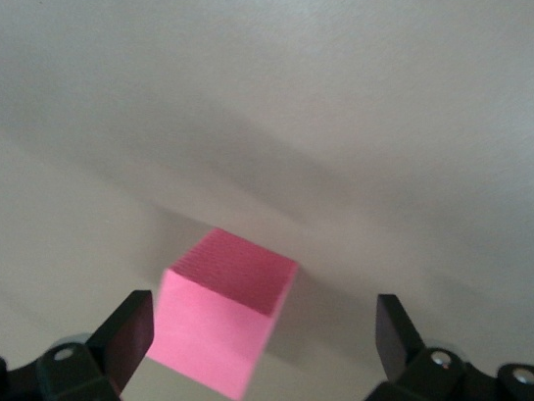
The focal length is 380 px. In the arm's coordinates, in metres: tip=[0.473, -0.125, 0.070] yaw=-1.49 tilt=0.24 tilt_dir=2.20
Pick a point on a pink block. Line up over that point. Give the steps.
Pink block: at (223, 292)
Spot straight below the gripper: (298, 242)
Gap right in the image ≈ -0.027 m
Gap up in the image ≈ -0.005 m
Image right, in the arm's axes = (cos(yaw), sin(yaw)) = (cos(-1.49), sin(-1.49)) = (0.081, -0.997)
Image up, in the arm's axes = (-sin(yaw), cos(yaw)) = (0.997, 0.081)
Move = gap right * image right + gap up * image up = -0.027 * (0.081, -0.997) + (-0.005) * (0.997, 0.081) = (-0.007, 0.027) m
Target = tip + move = (0.473, -0.125) + (-0.007, 0.027) = (0.466, -0.098) m
Distance to move = sqrt((-0.007)^2 + 0.027^2) = 0.028 m
Lined up before moving (within 0.02 m)? 0.028 >= 0.02, so no
